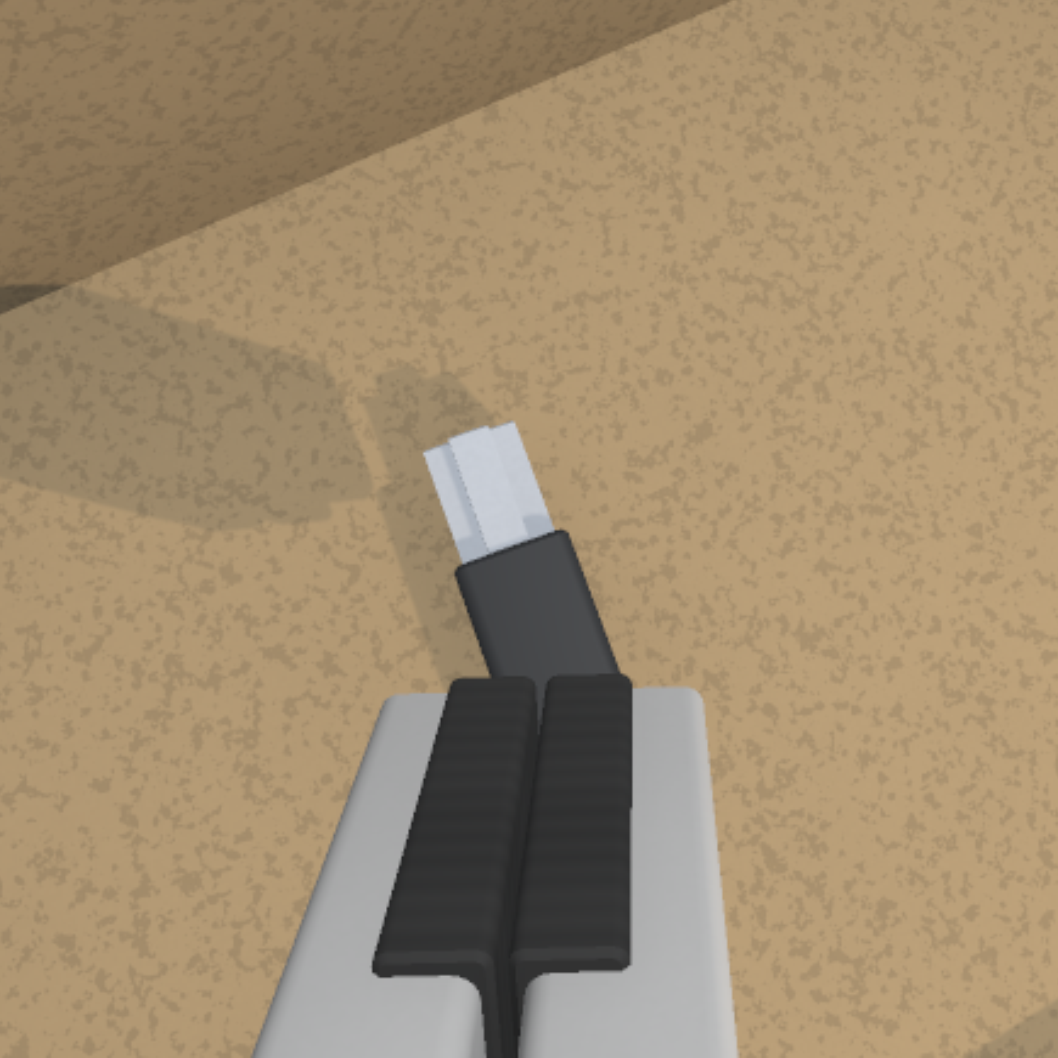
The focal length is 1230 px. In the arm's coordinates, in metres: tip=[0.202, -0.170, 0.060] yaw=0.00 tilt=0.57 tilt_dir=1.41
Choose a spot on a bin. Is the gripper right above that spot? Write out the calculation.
Bin: at (781, 385)
Spot straight below the gripper: (542, 745)
Offset right in the image ≈ 0.033 m
Offset up in the image ≈ 0.046 m
Image right, in the arm's axes = (cos(yaw), sin(yaw)) = (cos(0.00), sin(0.00)) = (1.000, 0.000)
Image up, in the arm's axes = (-sin(yaw), cos(yaw)) = (0.000, 1.000)
Move = offset right × image right + offset up × image up = 0.033 × (1.000, 0.000) + 0.046 × (0.000, 1.000) = (0.033, 0.046) m
Goal = tip + move = (0.202, -0.170) + (0.033, 0.046) = (0.235, -0.124) m
Length of the move = √(0.033² + 0.046²) = 0.057 m
Lined up (within 0.02 m)? 0.057 ≥ 0.02, so no
